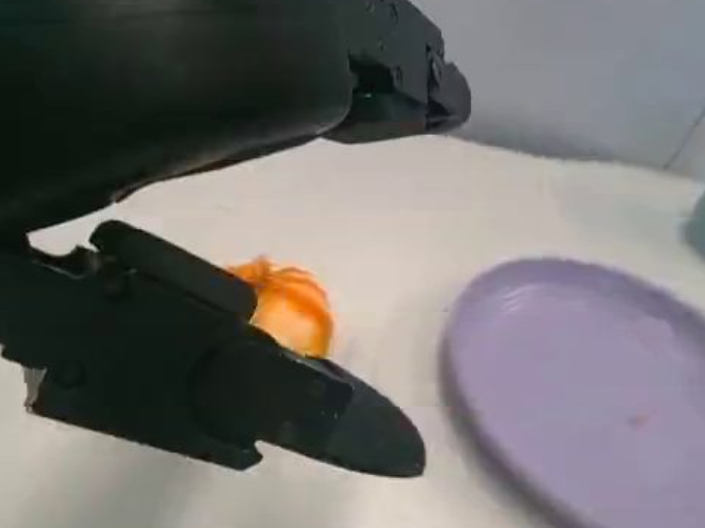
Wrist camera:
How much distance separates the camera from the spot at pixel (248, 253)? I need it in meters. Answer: 0.383m
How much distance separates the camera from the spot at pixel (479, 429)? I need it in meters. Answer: 0.296m
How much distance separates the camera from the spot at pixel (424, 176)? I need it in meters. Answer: 0.512m
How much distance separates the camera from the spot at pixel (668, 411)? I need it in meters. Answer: 0.352m
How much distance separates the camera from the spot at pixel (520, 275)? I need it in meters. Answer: 0.397m
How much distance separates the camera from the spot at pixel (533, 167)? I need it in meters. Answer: 0.574m
